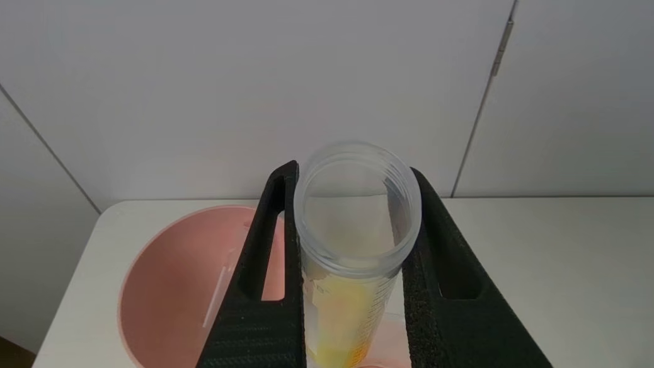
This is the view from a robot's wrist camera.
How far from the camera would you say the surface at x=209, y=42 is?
The surface at x=209, y=42 sits about 29.7 cm away.
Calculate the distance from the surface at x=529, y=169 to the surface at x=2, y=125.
I'd say 49.9 cm.
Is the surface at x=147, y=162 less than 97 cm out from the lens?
yes
